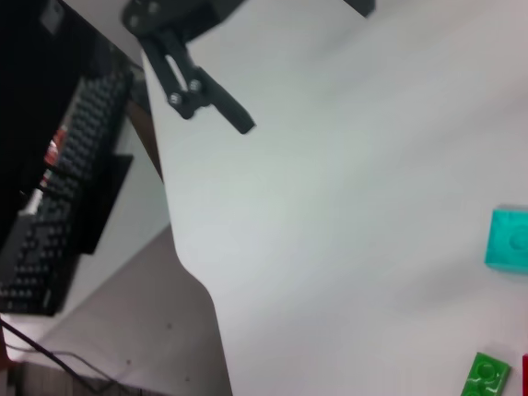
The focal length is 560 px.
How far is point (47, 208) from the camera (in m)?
0.88
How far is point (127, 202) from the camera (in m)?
0.83
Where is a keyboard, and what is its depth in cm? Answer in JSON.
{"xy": [61, 203], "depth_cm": 86.7}
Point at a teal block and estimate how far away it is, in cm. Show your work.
Pixel: (517, 242)
Edges: (514, 272), (516, 208)
Size in the image = √((516 - 514)² + (272 - 208)²) = 64 px
True size ≈ 3.5 cm
Depth = focal length × true size / size in the image = 560 × 3.5 / 64 = 30.6 cm
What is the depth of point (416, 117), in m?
0.38
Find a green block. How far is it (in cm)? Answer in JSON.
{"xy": [488, 377], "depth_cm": 27.9}
